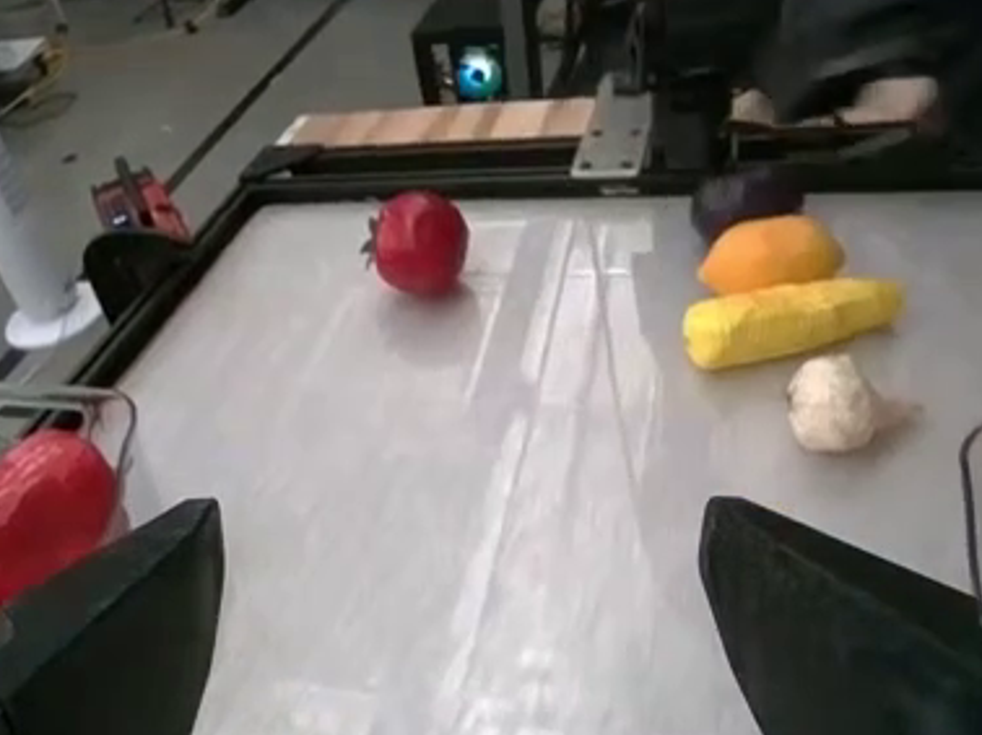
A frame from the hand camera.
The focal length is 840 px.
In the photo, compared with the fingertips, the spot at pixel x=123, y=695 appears lower.
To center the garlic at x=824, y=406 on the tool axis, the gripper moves 0.197 m right and 0.085 m down.
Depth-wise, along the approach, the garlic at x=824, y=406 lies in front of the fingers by 0.275 m.
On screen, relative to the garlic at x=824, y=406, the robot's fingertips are lower.
